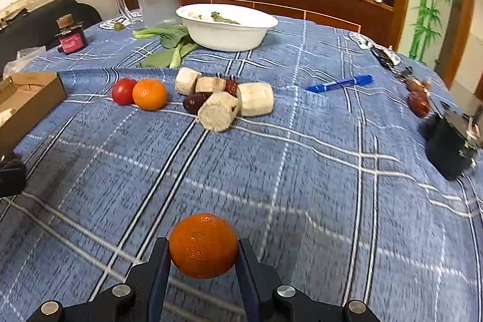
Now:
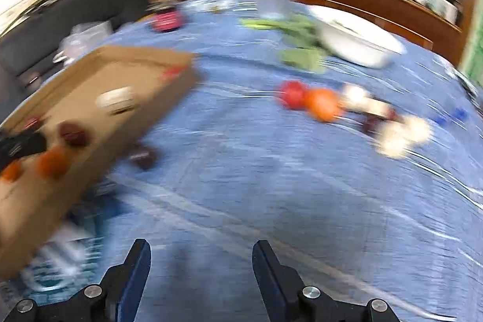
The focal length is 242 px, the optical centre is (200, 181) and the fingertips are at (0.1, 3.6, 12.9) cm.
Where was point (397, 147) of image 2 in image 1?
[219, 119]
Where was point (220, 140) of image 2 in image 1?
[56, 140]
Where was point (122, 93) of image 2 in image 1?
[8, 112]
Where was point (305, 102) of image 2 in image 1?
[131, 95]
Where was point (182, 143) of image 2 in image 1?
[35, 146]
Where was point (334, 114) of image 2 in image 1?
[156, 101]
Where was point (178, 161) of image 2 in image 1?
[25, 160]
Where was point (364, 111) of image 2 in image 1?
[195, 91]
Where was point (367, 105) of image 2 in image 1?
[198, 84]
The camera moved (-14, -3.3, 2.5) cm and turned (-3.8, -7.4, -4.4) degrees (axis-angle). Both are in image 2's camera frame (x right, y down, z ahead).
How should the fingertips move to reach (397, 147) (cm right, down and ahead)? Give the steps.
Match in image 1: (219, 119)
Lens distortion: too large to triangulate
Depth ≈ 16.8 cm
Right of the camera ≈ 18.4 cm
Down from the camera ≈ -3.1 cm
From the fingertips = (right, down, depth) - fingertips = (18.4, -3.1, 16.8) - (0.1, 3.6, 12.9) = (18.3, -6.7, 3.9) cm
Between the fingers? no
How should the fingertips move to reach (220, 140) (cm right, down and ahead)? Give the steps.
Match in image 1: (56, 140)
Lens distortion: too large to triangulate
Depth ≈ 21.6 cm
Right of the camera = (x - centre x) × depth / focal length = (220 - 200) × 21.6 / 242 = 1.8 cm
Down from the camera = (y - centre y) × depth / focal length = (140 - 181) × 21.6 / 242 = -3.7 cm
From the fingertips = (right, down, depth) - fingertips = (1.8, -3.7, 21.6) - (0.1, 3.6, 12.9) = (1.7, -7.3, 8.7) cm
Between the fingers? no
